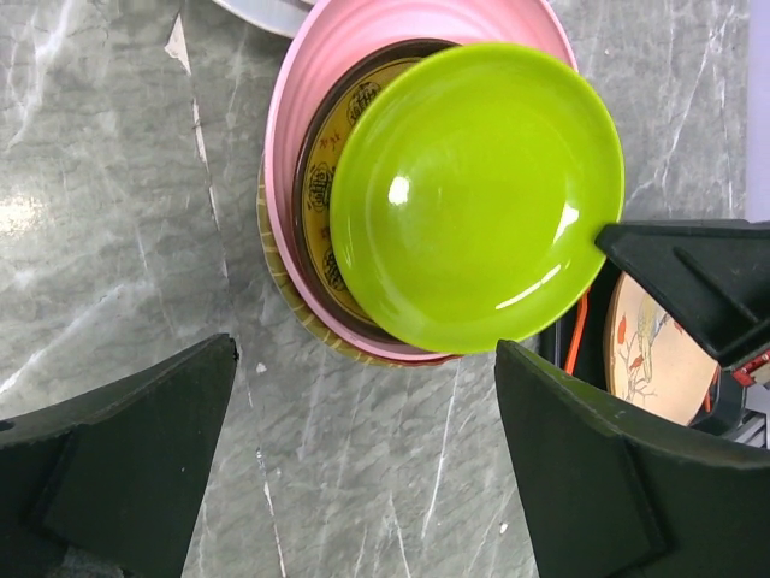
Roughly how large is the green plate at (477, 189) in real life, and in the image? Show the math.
Physical size ≈ 14.7 cm
Edges: (422, 347), (530, 48)
Size in the image = sqrt((530 - 422)^2 + (347 - 48)^2) = 318 px
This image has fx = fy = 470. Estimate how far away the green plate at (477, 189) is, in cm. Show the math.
Distance from the camera = focal length * physical size / size in the image = 470 * 14.7 / 318 = 21.7 cm
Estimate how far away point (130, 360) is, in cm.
21.9
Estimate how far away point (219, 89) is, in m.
0.23
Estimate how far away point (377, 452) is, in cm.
29.8
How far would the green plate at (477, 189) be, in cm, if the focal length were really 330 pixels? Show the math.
Distance from the camera = focal length * physical size / size in the image = 330 * 14.7 / 318 = 15.3 cm
